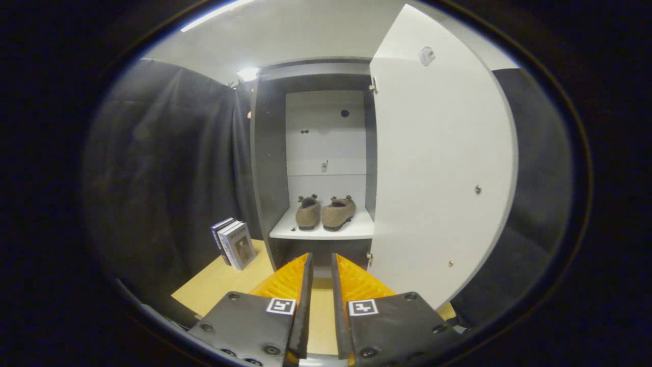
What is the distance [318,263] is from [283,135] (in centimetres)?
61.2

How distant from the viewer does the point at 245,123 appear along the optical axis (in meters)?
0.928

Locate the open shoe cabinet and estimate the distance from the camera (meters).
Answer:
[267,168], 0.509 meters

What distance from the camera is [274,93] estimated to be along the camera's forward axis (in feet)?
1.672

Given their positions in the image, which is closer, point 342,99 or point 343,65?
point 343,65

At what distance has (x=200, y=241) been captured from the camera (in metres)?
0.678

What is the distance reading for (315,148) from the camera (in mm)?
702

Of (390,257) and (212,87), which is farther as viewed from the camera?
(212,87)

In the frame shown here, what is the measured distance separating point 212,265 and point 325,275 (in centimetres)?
62.5

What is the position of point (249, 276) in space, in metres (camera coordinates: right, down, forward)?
(-0.373, 0.456, 0.611)

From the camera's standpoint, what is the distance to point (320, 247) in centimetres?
69.5

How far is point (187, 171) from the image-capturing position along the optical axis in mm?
643

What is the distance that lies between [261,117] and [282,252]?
0.550 metres

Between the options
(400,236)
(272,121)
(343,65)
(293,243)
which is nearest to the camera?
(400,236)

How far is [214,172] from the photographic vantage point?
85.3 cm

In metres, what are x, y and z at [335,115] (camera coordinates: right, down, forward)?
(0.025, -0.376, 0.667)

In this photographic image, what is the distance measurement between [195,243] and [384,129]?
3.385 feet

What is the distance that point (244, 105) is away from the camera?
36.48 inches
